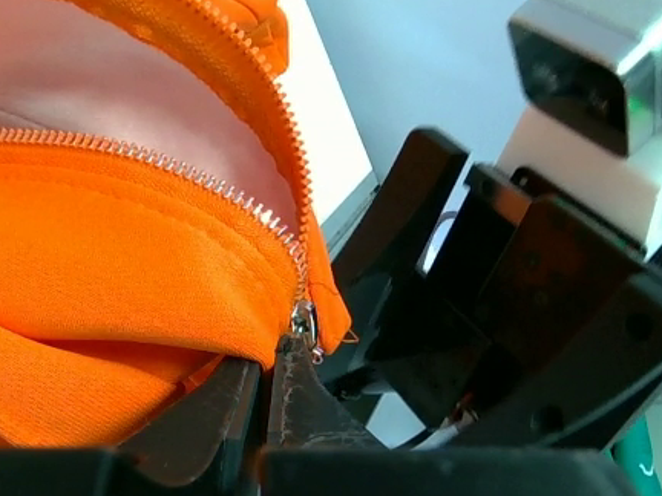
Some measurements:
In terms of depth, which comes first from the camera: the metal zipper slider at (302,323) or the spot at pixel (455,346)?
metal zipper slider at (302,323)
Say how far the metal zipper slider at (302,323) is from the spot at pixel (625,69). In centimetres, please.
10
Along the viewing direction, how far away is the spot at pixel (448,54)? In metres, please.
0.64
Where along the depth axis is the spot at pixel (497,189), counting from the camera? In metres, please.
0.20
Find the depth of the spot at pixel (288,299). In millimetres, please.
141
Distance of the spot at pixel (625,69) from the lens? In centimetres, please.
15
